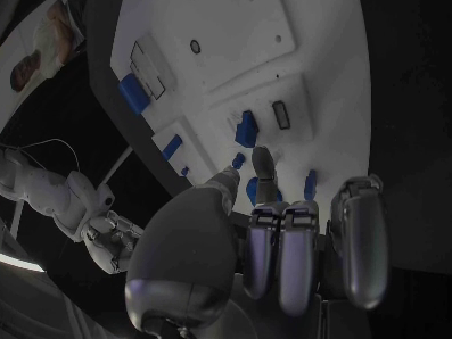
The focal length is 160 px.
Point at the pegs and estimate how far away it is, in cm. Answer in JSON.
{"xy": [246, 126], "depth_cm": 14.3}
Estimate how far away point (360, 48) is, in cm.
6.7
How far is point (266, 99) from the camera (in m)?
0.126
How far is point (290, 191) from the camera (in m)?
0.202
